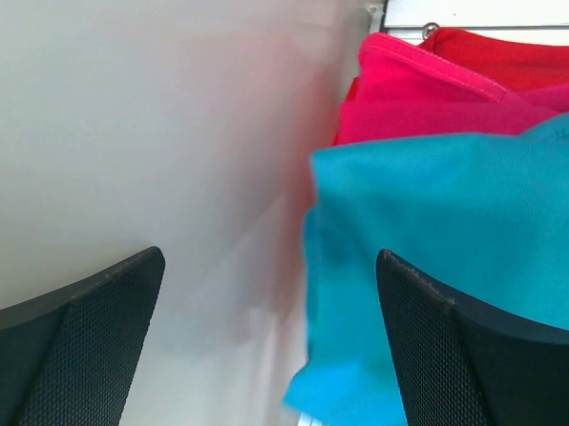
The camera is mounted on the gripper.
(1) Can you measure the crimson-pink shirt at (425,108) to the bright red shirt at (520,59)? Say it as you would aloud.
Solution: Eight centimetres
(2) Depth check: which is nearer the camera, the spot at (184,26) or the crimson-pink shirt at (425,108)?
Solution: The spot at (184,26)
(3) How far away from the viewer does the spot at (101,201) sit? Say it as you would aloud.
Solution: Twelve centimetres
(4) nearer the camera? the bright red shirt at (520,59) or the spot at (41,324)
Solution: The spot at (41,324)
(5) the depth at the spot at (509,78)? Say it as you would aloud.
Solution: Twenty-two centimetres
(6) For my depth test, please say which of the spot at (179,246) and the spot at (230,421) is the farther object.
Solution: The spot at (230,421)
